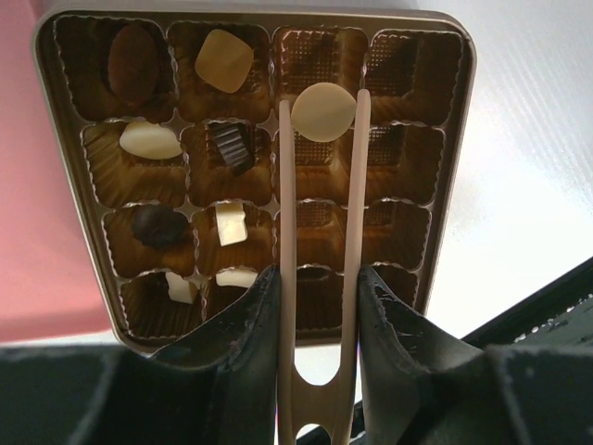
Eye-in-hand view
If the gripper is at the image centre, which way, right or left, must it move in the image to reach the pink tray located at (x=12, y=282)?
left
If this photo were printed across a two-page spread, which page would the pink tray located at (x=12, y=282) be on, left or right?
left
